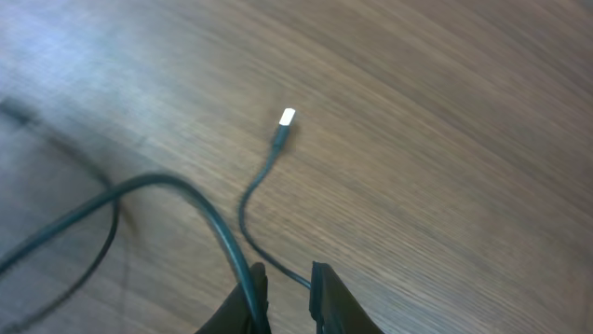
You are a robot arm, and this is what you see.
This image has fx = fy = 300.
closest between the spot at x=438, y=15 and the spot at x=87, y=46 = spot at x=87, y=46
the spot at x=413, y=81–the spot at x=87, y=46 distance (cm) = 26.5
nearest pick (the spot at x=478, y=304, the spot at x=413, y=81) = spot at x=478, y=304
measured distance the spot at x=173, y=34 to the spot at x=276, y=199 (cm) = 15.1
